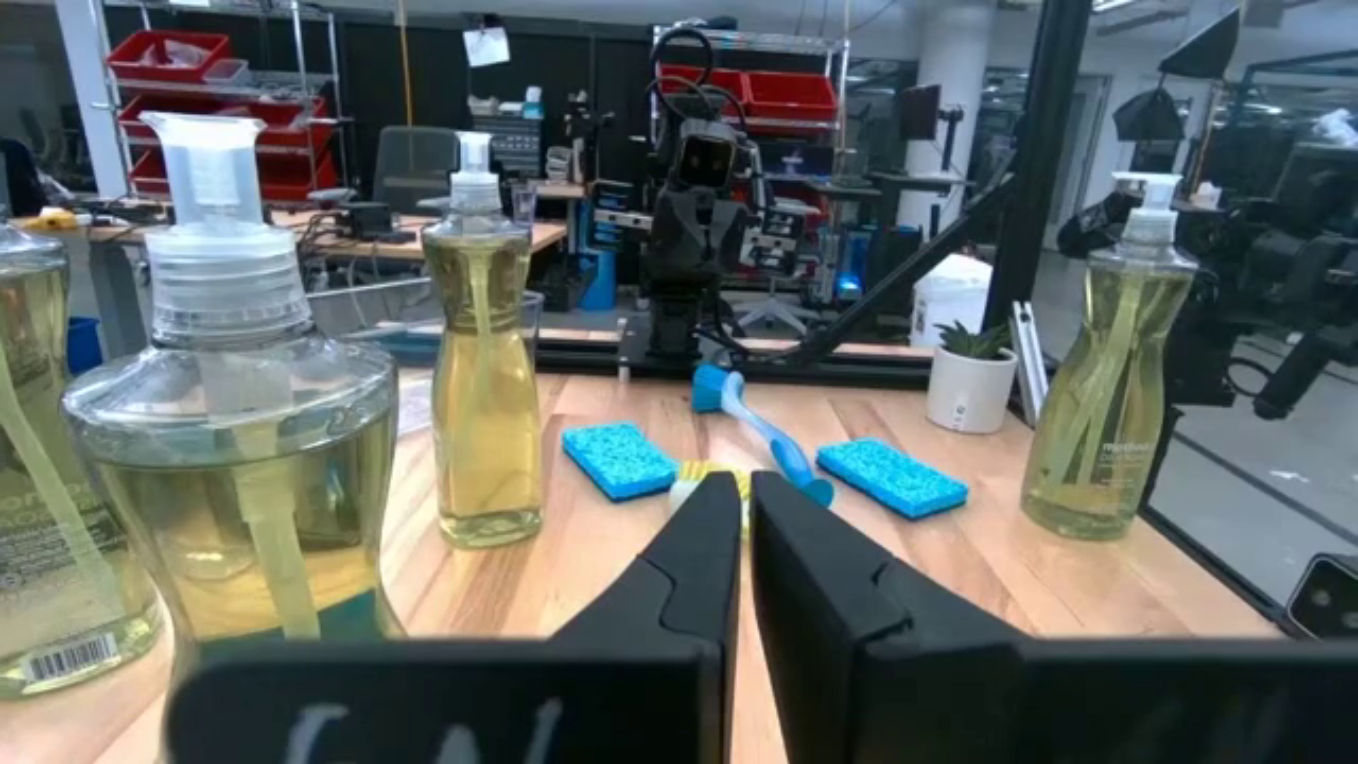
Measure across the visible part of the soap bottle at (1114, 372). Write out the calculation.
Real size ≈ 24.8 cm
Endpoints: (1069, 536), (1170, 174)
Size in pixels = √((1170 - 1069)² + (536 - 174)²) = 376 px
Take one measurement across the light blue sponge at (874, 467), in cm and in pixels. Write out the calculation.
Real size ≈ 10.7 cm
Endpoints: (831, 445), (949, 508)
Size in pixels = √((949 - 831)² + (508 - 445)²) = 134 px
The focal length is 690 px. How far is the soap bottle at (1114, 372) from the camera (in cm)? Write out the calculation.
Depth = focal length · real size / size in pixels = 690 · 24.8 / 376 = 45.5 cm
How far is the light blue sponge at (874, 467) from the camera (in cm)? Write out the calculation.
Depth = focal length · real size / size in pixels = 690 · 10.7 / 134 = 55.1 cm
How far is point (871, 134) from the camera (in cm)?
443.7
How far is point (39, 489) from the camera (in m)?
0.295
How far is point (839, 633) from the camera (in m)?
0.065
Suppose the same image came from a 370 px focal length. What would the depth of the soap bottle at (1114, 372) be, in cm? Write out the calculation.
Depth = focal length · real size / size in pixels = 370 · 24.8 / 376 = 24.4 cm
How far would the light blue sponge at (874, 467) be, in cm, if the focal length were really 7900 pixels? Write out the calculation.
Depth = focal length · real size / size in pixels = 7900 · 10.7 / 134 = 630.8 cm
